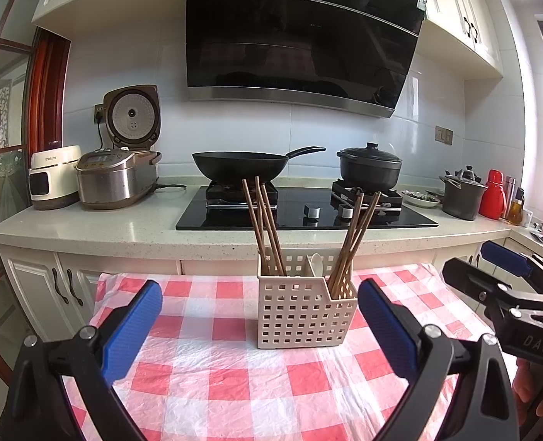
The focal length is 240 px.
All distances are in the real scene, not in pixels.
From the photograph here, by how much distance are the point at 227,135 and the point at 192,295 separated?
734 millimetres

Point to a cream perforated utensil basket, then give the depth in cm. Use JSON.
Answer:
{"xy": [302, 313], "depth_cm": 31.4}

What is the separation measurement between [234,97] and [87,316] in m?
0.944

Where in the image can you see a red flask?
[491, 193]

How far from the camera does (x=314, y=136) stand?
40.46 inches

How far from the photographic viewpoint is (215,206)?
0.680 metres

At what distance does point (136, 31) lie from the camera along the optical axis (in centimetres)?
70.7

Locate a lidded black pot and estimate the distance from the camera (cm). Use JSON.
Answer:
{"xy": [370, 166], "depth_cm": 71.4}

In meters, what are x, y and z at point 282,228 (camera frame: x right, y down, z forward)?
(0.027, 0.020, 0.574)

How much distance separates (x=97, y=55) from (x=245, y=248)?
1.179 m

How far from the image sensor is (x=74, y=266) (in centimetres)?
47.5

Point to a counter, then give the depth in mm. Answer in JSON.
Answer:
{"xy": [107, 228], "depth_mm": 514}

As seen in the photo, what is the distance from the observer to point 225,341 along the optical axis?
35.3 centimetres

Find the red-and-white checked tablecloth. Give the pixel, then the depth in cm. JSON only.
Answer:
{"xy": [223, 382], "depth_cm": 27.4}

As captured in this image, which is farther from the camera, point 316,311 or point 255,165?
point 255,165

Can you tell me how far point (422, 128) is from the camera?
1.087m

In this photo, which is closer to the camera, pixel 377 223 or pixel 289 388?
pixel 289 388

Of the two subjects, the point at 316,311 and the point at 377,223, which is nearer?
the point at 316,311

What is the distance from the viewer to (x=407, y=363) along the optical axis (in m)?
0.061

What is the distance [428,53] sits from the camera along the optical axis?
2.877 feet

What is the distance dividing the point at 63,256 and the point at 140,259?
26.2 cm

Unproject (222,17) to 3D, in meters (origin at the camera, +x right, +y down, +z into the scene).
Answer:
(-0.158, -0.690, 0.578)

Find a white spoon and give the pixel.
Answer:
(314, 263)
